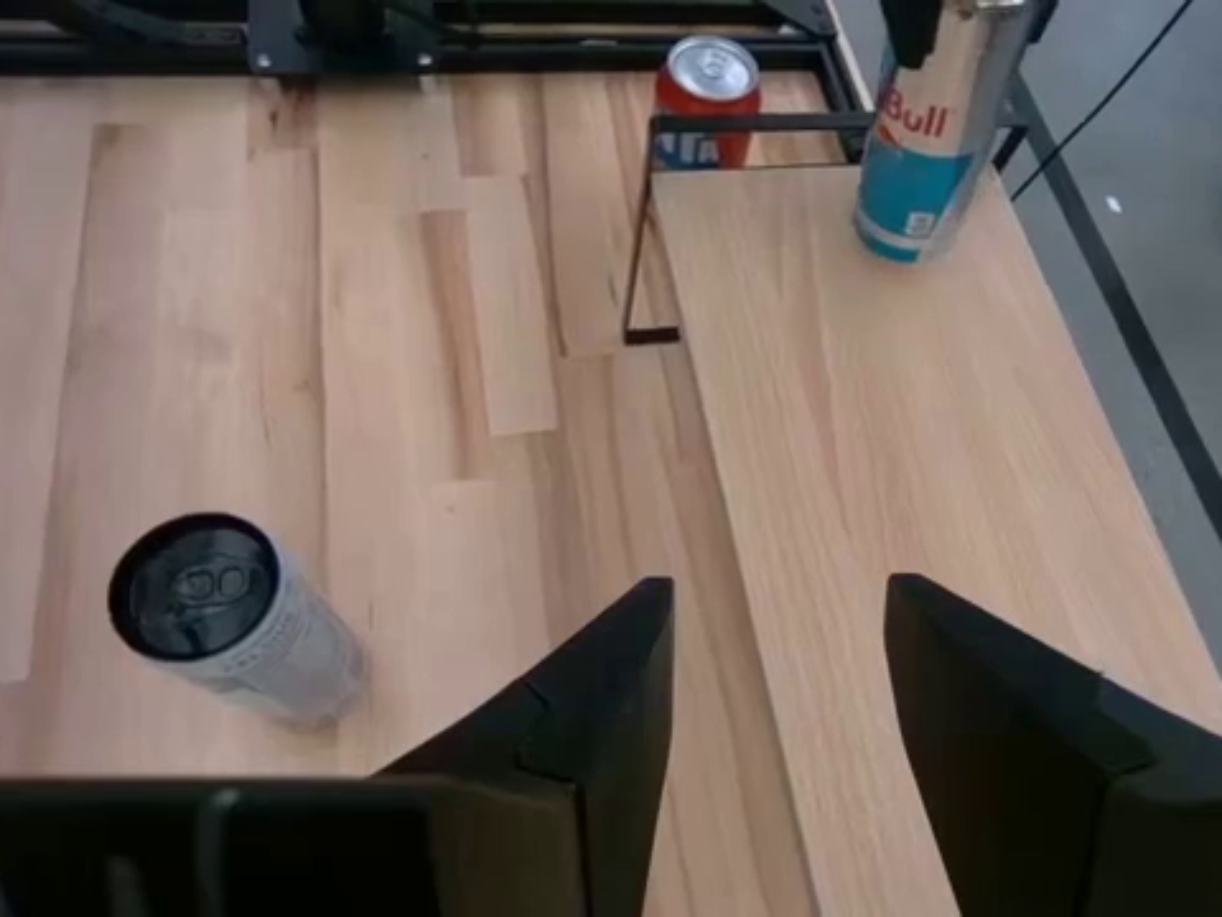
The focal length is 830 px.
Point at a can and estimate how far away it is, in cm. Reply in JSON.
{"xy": [222, 615], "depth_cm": 28.6}
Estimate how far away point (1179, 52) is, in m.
2.221
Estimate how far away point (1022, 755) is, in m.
0.071
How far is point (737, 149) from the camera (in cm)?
51.7
